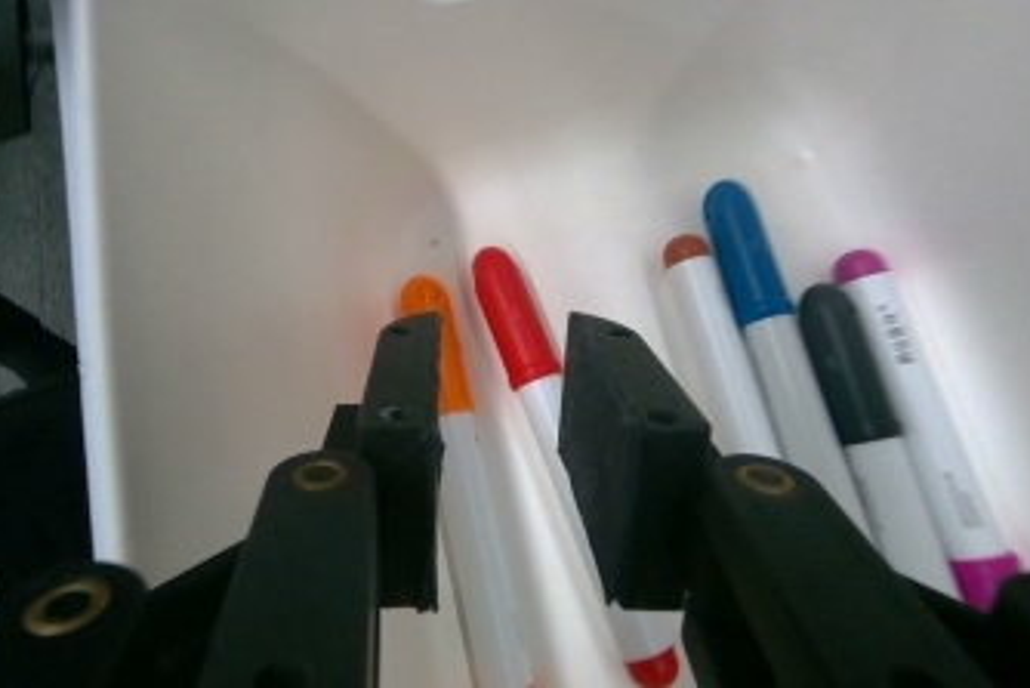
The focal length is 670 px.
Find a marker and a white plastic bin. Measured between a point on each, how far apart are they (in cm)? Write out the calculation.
Marker: at (985, 563), depth ≈ 17.2 cm
White plastic bin: at (334, 131), depth ≈ 18.1 cm
Offset across the image ≈ 20.4 cm
Depth offset = 18.1 − 17.2 = 0.9 cm
Straight-line distance = √(offset across the image² + depth offset²) = √(20.4² + 0.9²) = 20.4 cm
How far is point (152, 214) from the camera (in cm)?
10.3
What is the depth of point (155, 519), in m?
0.09
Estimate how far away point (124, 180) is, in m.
0.10
